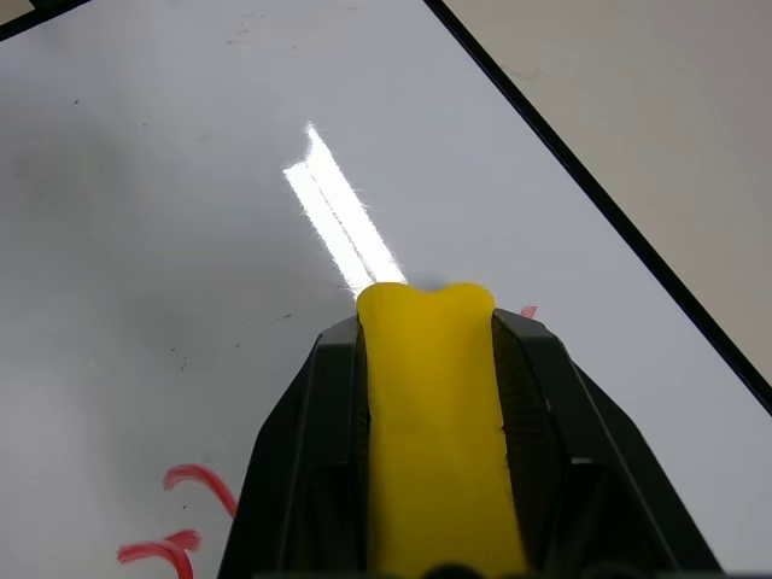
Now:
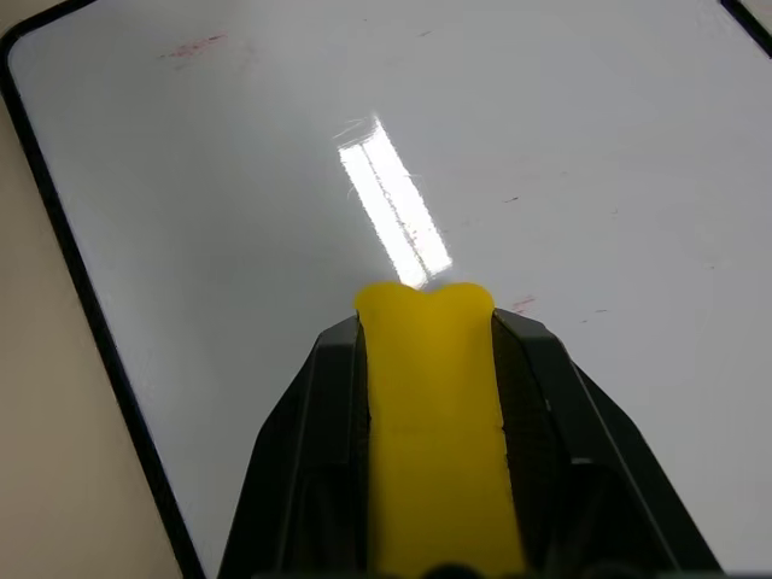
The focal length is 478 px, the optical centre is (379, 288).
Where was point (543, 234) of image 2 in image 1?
hidden
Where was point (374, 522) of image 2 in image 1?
on the gripper
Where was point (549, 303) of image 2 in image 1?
hidden
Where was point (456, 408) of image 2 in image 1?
moved
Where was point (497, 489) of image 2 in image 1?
on the gripper
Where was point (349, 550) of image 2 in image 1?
on the gripper
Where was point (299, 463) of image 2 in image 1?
on the gripper
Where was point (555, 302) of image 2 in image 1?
hidden
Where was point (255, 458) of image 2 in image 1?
on the gripper
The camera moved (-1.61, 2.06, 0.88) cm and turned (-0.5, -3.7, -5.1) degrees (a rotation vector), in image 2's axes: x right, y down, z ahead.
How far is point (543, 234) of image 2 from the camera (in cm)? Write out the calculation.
Same point in image 1: hidden, so can't triangulate
Depth ≈ 13.5 cm
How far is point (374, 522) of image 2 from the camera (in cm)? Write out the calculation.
Same point in image 1: it moves with the camera, so can't triangulate
Depth ≈ 7.6 cm
